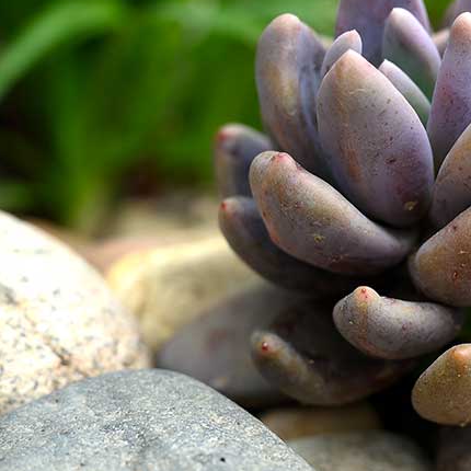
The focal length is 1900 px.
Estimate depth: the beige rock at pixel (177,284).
309 millimeters or so.

